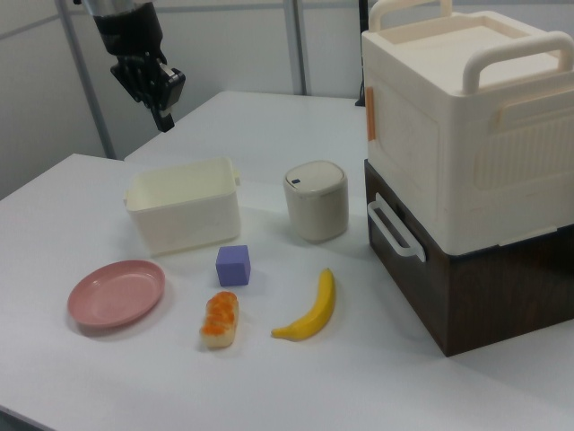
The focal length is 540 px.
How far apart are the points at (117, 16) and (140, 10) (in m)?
0.03
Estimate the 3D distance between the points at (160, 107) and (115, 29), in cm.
12.3
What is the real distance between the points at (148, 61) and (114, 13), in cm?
6.9
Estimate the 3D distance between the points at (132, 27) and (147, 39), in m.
0.02
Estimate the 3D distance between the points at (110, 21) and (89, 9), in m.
0.03
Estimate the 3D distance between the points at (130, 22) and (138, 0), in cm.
3.0
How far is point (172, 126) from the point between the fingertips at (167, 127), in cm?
1.5
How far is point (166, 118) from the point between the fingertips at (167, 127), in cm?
2.8
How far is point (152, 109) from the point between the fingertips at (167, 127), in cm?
3.7
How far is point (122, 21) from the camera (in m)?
0.65
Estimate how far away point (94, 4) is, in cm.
63.3
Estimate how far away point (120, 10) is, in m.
0.65
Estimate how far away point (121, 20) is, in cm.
65.2
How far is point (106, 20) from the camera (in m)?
0.66
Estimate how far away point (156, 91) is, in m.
0.73
